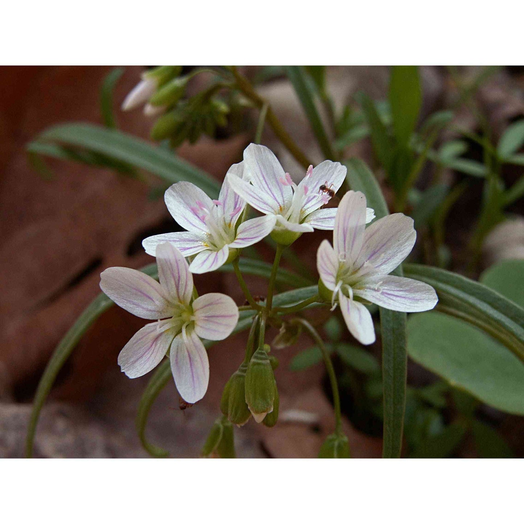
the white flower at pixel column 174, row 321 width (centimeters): 1.5
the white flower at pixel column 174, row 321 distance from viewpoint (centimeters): 8.5
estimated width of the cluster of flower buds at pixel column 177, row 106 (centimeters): 1.2
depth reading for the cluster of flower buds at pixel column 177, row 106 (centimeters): 12.8
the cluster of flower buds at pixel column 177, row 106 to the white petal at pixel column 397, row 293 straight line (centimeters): 5.9
